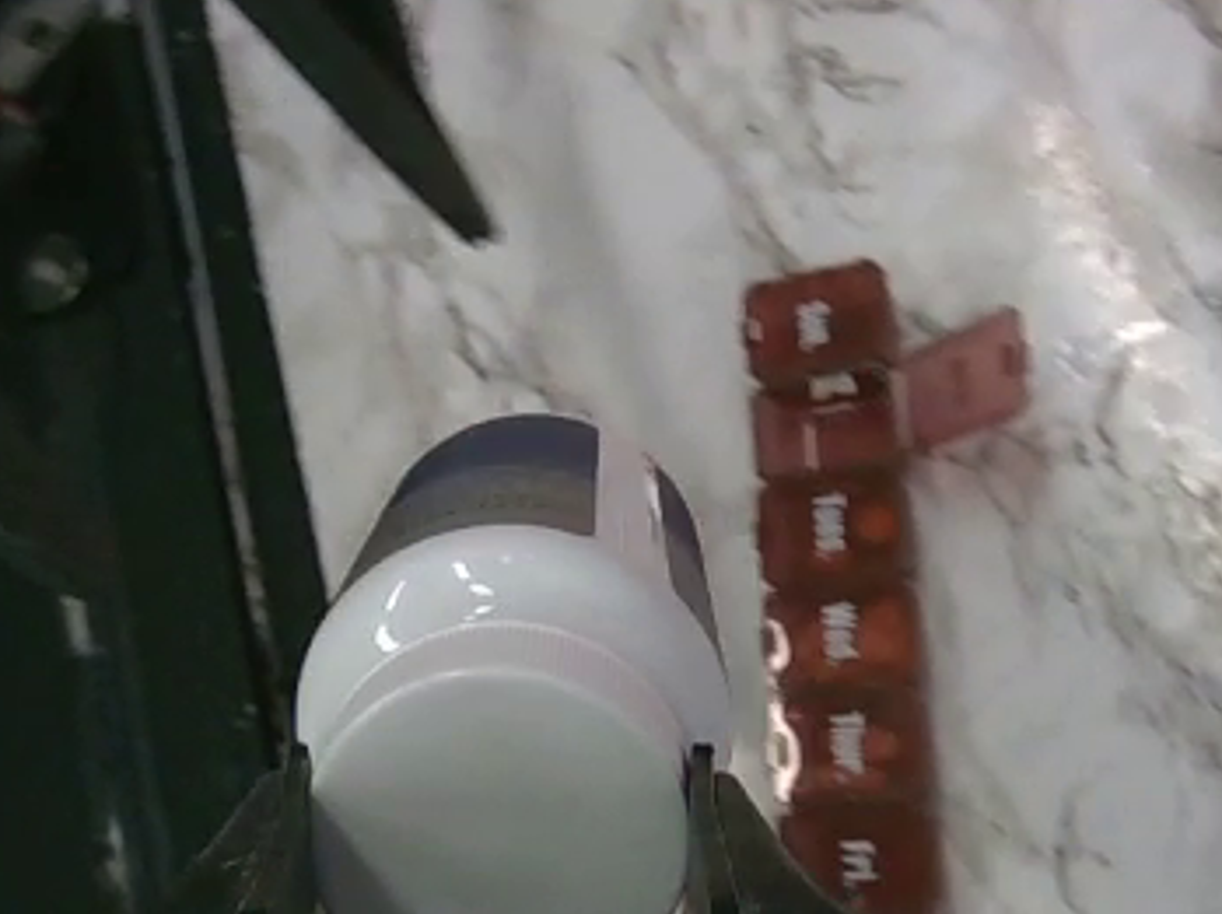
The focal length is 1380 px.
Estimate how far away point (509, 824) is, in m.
0.136
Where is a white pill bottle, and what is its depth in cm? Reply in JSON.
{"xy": [512, 681], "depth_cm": 13.0}
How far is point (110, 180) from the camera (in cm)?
50.9
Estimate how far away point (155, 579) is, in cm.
47.6
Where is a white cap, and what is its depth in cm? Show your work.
Position in the image: (498, 775)
Edge pixels: (316, 814), (684, 814)
Apparent size = 684 - 316 = 368 px
True size: about 3.6 cm
Depth = focal length * true size / apparent size = 1380 * 3.6 / 368 = 13.5 cm
